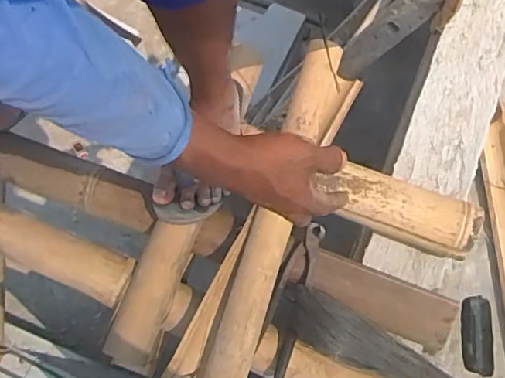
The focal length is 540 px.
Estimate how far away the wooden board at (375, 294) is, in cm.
78.8
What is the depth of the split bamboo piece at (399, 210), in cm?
83.7
